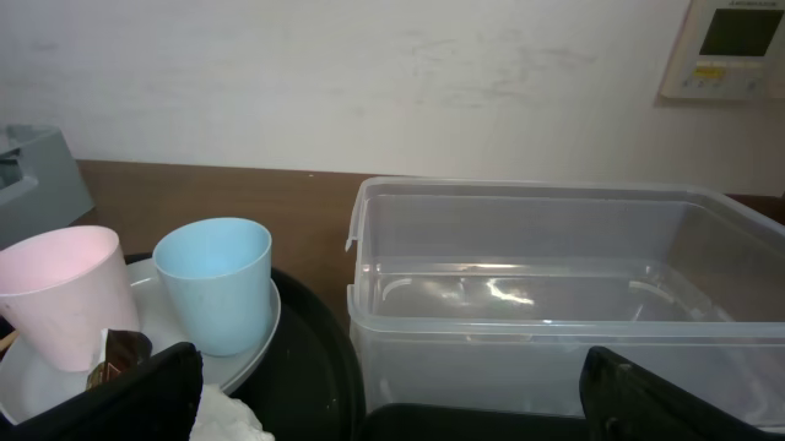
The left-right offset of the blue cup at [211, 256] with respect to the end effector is 13.5 centimeters to the left.
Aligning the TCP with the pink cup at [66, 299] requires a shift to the left.
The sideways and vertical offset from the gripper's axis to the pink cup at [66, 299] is 19.7 centimeters to the left and 7.3 centimeters down.
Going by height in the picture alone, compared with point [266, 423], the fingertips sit higher.
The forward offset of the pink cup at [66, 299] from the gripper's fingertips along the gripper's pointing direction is 12.4 centimeters.
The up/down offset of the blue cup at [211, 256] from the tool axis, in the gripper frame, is 7.9 centimeters down.
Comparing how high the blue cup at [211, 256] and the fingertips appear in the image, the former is higher.
